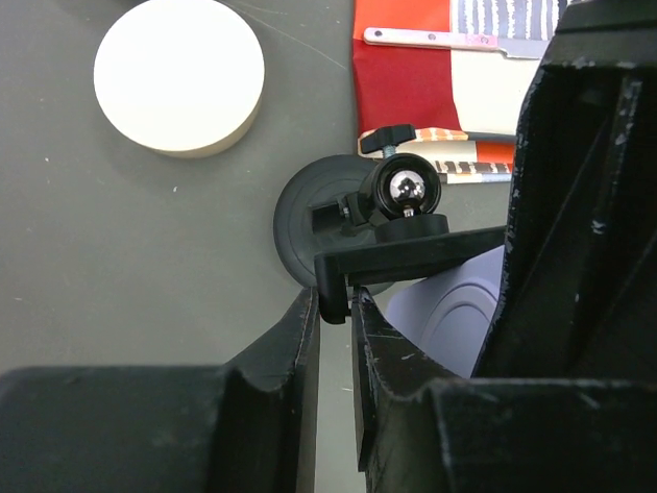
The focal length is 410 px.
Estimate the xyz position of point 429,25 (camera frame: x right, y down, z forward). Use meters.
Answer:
(0.088, -0.193, 0.351)

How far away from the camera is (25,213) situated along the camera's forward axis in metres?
0.322

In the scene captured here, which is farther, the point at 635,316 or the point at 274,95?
the point at 274,95

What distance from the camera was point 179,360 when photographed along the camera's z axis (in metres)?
0.310

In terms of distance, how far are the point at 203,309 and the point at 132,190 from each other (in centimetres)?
11.2

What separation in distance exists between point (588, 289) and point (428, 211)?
0.100 meters

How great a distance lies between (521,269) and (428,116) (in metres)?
0.271

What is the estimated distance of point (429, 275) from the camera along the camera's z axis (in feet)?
0.482

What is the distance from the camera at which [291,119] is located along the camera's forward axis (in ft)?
1.115

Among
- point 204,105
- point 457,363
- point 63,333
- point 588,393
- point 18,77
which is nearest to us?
point 588,393

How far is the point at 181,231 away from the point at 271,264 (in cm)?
7.6

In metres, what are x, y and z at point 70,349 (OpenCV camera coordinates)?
(-0.196, 0.078, 0.309)

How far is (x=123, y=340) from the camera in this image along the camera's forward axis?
311 mm

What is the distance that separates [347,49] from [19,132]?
280 mm

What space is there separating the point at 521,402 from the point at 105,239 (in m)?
0.347

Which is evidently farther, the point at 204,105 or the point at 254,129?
the point at 254,129

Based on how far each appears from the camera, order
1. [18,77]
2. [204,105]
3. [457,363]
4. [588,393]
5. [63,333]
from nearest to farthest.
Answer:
[588,393] < [457,363] < [204,105] < [63,333] < [18,77]

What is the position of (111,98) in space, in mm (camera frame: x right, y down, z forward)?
(-146, -99, 273)

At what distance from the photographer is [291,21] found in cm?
35.2

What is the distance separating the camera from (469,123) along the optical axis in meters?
0.334

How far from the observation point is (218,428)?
37mm

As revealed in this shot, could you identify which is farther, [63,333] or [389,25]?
[389,25]

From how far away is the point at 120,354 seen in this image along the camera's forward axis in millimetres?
309
